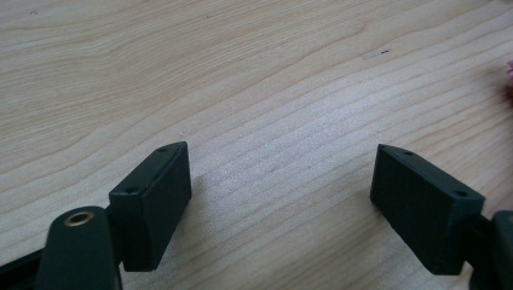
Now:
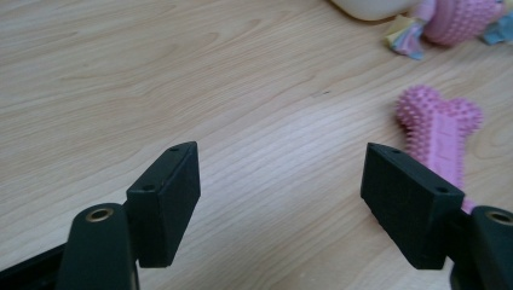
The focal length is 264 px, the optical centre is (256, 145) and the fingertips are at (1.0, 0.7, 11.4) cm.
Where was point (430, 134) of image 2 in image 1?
out of view
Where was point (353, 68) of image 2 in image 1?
[425, 17]
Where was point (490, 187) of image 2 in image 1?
out of view
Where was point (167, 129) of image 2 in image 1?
[135, 103]
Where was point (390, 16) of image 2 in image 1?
out of view
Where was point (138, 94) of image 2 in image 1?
[100, 52]
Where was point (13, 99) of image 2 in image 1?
out of view
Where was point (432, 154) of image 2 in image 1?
out of view
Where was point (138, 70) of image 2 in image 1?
[106, 20]
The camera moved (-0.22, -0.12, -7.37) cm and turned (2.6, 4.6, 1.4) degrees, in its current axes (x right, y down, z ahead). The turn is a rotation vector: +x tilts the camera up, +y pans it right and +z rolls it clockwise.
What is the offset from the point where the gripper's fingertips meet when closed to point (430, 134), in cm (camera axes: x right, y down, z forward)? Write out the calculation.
Match in image 1: out of view, so can't triangulate
Depth ~ 17.3 cm
Right of the camera = (x - centre x) * depth / focal length = (430 - 256) * 17.3 / 264 = 11.4 cm
Down from the camera = (y - centre y) * depth / focal length = (134 - 145) * 17.3 / 264 = -0.7 cm
From the fingertips = (right, down, depth) - fingertips = (11.4, -0.7, 17.3) - (1.0, 0.7, 11.4) = (10.4, -1.4, 5.9) cm
Is that point where the fingertips would close? no
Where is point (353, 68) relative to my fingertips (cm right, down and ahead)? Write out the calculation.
Match in image 1: (425, 17)
Lens distortion: small
Without the rotation = (425, 17) rotated by (-2.6, -4.6, -1.4) degrees = (391, 33)
Disparity in x = 391 - 353 = 38 px
Pixels from centre = 391 - 256 = 135 px
Depth = (focal length * move right - pixels from centre * move ahead) / disparity = (264 * (-0.22) - 135 * (-7.37)) / 38 = (-58.08 - (-994.95)) / 38 = 936.87 / 38 = 24.7 cm
Right of the camera ~ 9.2 cm
Down from the camera ~ -7.3 cm
From the fingertips = (right, down, depth) - fingertips = (9.2, -7.3, 24.7) - (1.0, 0.7, 11.4) = (8.2, -8.0, 13.3) cm
Is that point where the fingertips would close? no
